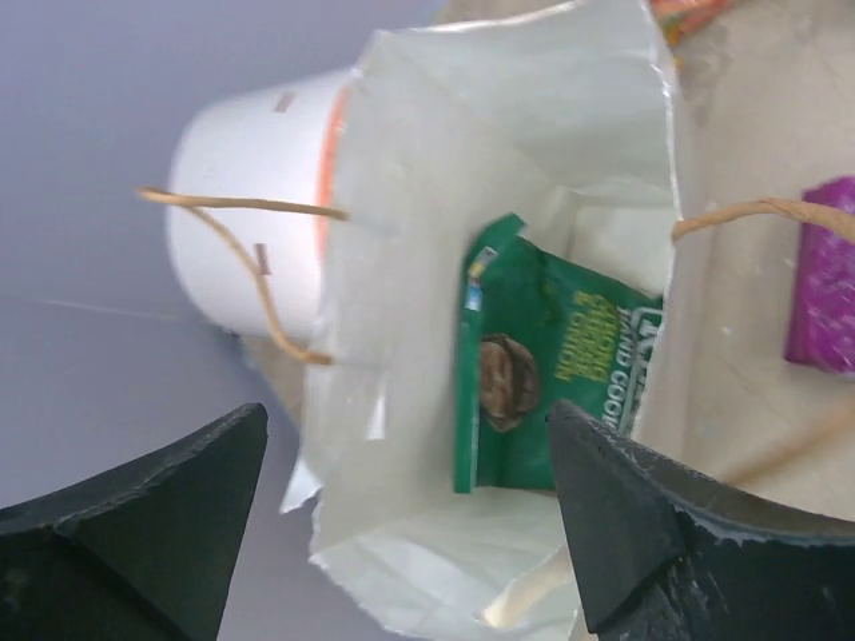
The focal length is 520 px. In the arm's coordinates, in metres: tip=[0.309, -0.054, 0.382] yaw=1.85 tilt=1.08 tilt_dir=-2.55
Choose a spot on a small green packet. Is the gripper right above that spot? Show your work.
Small green packet: at (553, 330)
Going straight down, the gripper lands at: (611, 410)
Error right in the image ≈ -0.036 m
Error up in the image ≈ 0.062 m
Image right, in the arm's axes = (cos(yaw), sin(yaw)) = (cos(1.85), sin(1.85)) = (-0.276, 0.961)
Image up, in the arm's axes = (-sin(yaw), cos(yaw)) = (-0.961, -0.276)
Move = error right × image right + error up × image up = -0.036 × (-0.276, 0.961) + 0.062 × (-0.961, -0.276) = (-0.050, -0.052) m
New position = tip + move = (0.309, -0.054) + (-0.050, -0.052) = (0.259, -0.106) m
Distance to move = √((-0.050)² + (-0.052)²) = 0.072 m
Lined up (within 0.02 m)? 0.072 ≥ 0.02, so no
